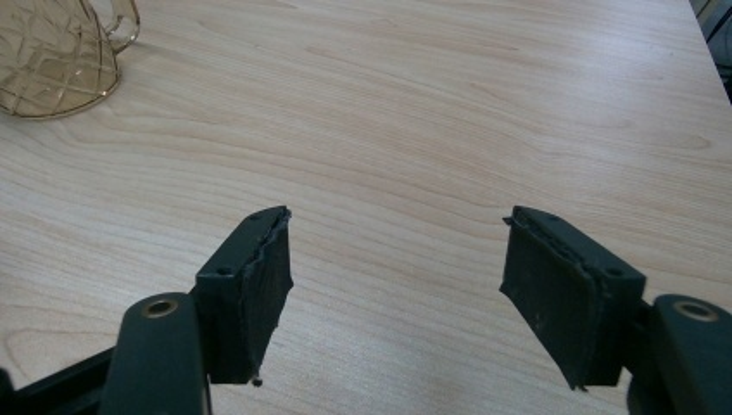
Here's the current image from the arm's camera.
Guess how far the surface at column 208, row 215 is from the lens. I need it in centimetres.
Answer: Close to 17.4 centimetres.
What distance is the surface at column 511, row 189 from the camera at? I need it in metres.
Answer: The surface at column 511, row 189 sits about 0.189 metres away.
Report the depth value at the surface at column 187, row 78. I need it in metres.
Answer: 0.239 metres, roughly.
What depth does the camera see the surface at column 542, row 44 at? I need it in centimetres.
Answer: That's 27.8 centimetres.
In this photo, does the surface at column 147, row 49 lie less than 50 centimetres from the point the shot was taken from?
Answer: yes
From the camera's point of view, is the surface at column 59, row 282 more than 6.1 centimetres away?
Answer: yes
